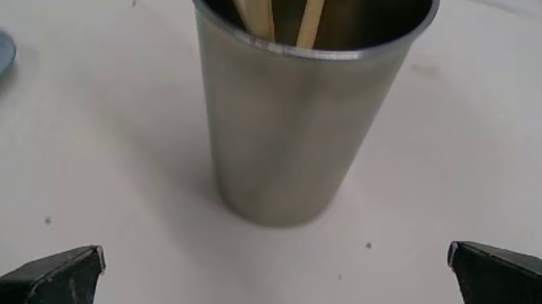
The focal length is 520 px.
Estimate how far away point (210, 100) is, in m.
0.169
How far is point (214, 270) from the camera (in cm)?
19.5
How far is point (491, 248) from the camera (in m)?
0.098
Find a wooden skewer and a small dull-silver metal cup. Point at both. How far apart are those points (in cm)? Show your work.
Wooden skewer: pixel (311, 16), depth: about 16.0 cm
Small dull-silver metal cup: pixel (291, 110), depth: about 15.3 cm
Offset across the image: about 3.2 cm
Depth offset = 16.0 - 15.3 = 0.7 cm
Straight-line distance = sqrt(offset across the image^2 + depth offset^2) = sqrt(3.2^2 + 0.7^2) = 3.3 cm
